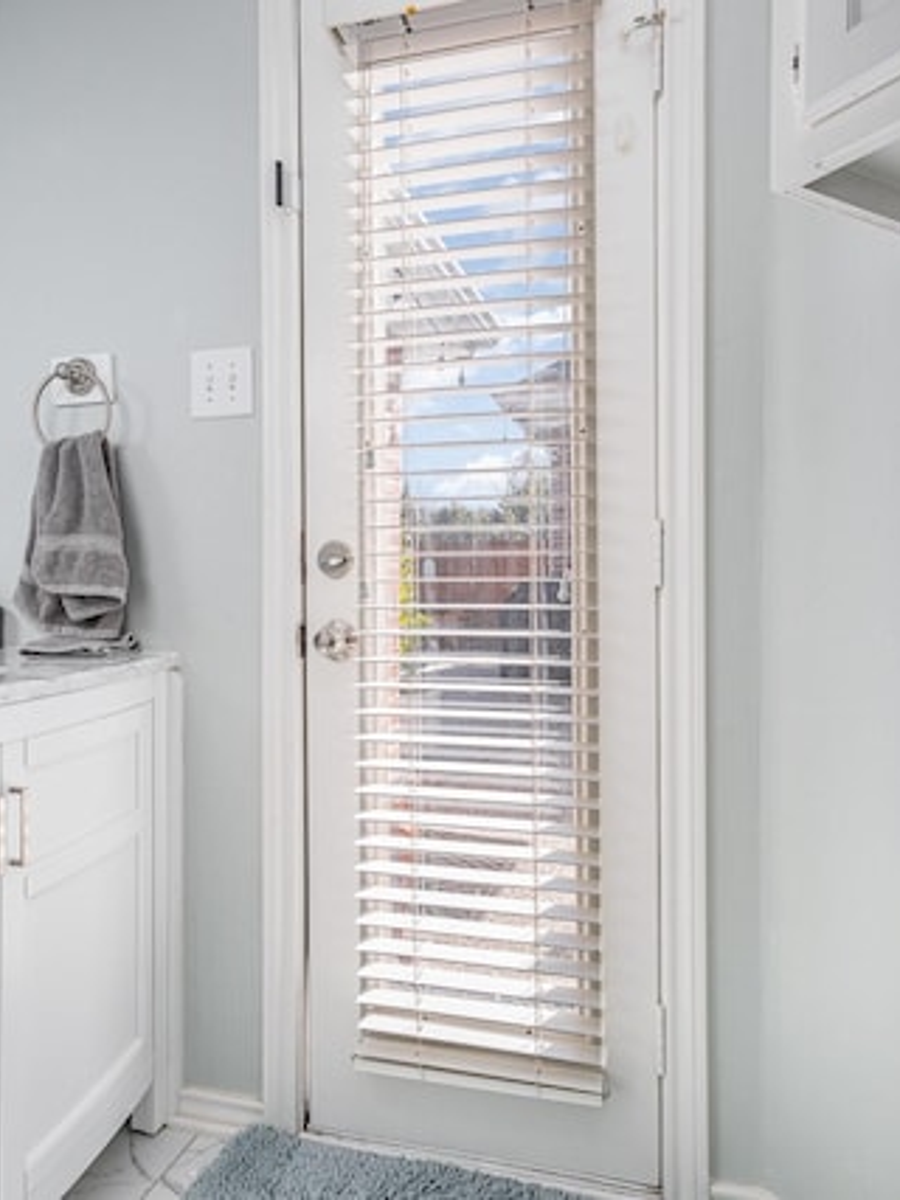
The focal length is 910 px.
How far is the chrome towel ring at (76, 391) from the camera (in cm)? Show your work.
Edge pixels: (91, 358), (40, 442)
Physical size ≈ 18.8 cm
Size in pixels = √((91 − 40)² + (442 − 358)²) = 98 px
Depth = focal length × physical size / size in pixels = 910 × 18.8 / 98 = 174.6 cm
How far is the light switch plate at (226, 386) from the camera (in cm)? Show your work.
Edge pixels: (221, 347), (221, 419)
Physical size ≈ 13.1 cm
Size in pixels = 419 − 347 = 72 px
Depth = focal length × physical size / size in pixels = 910 × 13.1 / 72 = 165.6 cm
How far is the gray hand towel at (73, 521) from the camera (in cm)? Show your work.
Edge pixels: (87, 432), (73, 632)
Physical size ≈ 36.8 cm
Size in pixels = √((87 − 73)² + (632 − 432)²) = 200 px
Depth = focal length × physical size / size in pixels = 910 × 36.8 / 200 = 167.4 cm
